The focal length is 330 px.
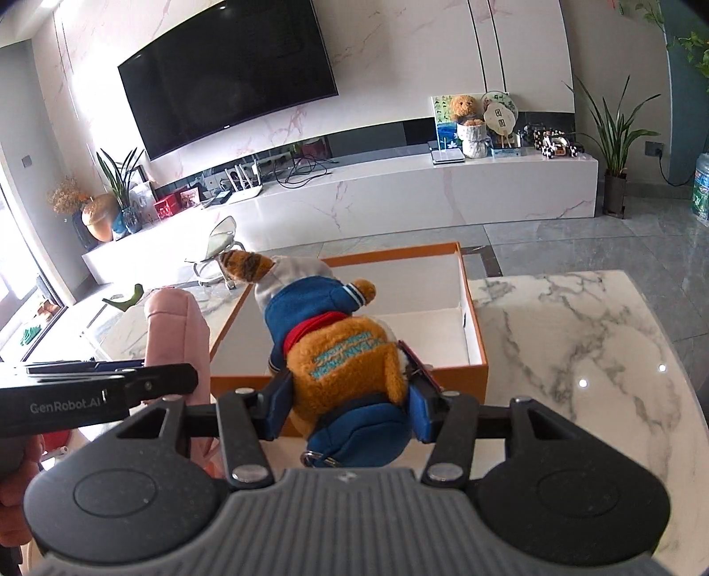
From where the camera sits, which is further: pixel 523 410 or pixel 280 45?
pixel 280 45

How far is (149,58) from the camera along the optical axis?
1202 millimetres

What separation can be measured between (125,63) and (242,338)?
1972 mm

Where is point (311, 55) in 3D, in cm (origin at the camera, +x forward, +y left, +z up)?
(119.5, 17.2, 109.1)

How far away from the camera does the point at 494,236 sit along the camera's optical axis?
1.356 m

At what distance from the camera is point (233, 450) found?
63mm

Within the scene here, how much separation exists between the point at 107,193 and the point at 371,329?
8.476 feet

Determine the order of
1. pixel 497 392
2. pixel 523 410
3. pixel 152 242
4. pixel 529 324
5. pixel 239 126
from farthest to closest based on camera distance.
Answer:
1. pixel 152 242
2. pixel 239 126
3. pixel 529 324
4. pixel 497 392
5. pixel 523 410

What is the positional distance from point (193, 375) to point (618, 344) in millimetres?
491

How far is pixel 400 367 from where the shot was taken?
122 mm

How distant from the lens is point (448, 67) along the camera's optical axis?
123.1 centimetres

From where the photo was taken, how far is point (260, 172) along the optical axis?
167.1cm

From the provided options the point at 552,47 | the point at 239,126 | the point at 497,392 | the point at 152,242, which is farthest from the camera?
the point at 152,242

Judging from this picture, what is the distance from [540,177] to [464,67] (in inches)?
24.72

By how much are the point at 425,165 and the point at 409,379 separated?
145.8cm

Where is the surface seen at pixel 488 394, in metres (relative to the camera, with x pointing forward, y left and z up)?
(0.359, -0.164, -0.114)

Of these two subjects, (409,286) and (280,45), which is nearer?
(409,286)

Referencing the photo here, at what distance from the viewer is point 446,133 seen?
1.428 m

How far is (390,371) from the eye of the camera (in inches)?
4.71

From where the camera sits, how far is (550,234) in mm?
1269

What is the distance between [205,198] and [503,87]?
1801 millimetres

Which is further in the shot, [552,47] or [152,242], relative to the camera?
[152,242]

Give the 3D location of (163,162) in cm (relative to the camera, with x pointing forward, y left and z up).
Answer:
(174.7, 118.1, 86.2)
